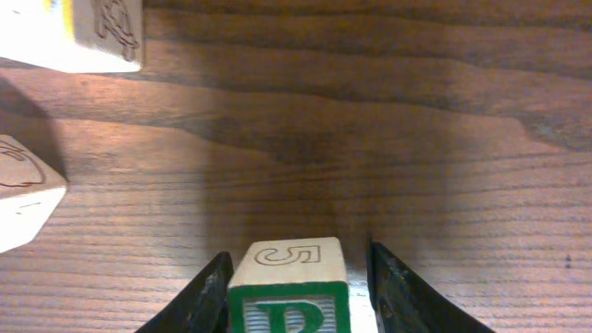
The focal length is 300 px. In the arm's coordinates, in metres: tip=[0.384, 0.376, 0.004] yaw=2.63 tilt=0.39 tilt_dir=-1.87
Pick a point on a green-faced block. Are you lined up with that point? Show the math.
Green-faced block: pixel (289, 264)
Spot straight below the gripper: (292, 275)
Offset right in the picture: about 0.000 m
Offset up in the picture: about 0.008 m
Picture right, in the arm's axes = (cos(yaw), sin(yaw)) = (cos(2.63), sin(2.63)) = (-0.872, 0.490)
Picture up, in the arm's axes = (-sin(yaw), cos(yaw)) = (-0.490, -0.872)
Move = offset right * picture right + offset up * picture up = 0.000 * (-0.872, 0.490) + 0.008 * (-0.490, -0.872) = (-0.004, -0.007) m
Goal = tip + move = (0.384, 0.376) + (-0.004, -0.007) = (0.380, 0.369) m
Length of the move = sqrt((-0.004)^2 + (-0.007)^2) = 0.008 m
Lined up (within 0.02 m)? 0.008 < 0.02, so yes
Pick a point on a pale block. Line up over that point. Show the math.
Pale block: pixel (75, 33)
Spot straight below the gripper: (292, 275)
Offset right in the picture: about -0.052 m
Offset up in the picture: about 0.067 m
Picture right, in the arm's axes = (cos(yaw), sin(yaw)) = (cos(2.63), sin(2.63)) = (-0.872, 0.490)
Picture up, in the arm's axes = (-sin(yaw), cos(yaw)) = (-0.490, -0.872)
Move = offset right * picture right + offset up * picture up = -0.052 * (-0.872, 0.490) + 0.067 * (-0.490, -0.872) = (0.013, -0.084) m
Goal = tip + move = (0.384, 0.376) + (0.013, -0.084) = (0.397, 0.292) m
Length of the move = sqrt(0.013^2 + (-0.084)^2) = 0.085 m
Lined up already (within 0.02 m)? 0.085 >= 0.02, so no
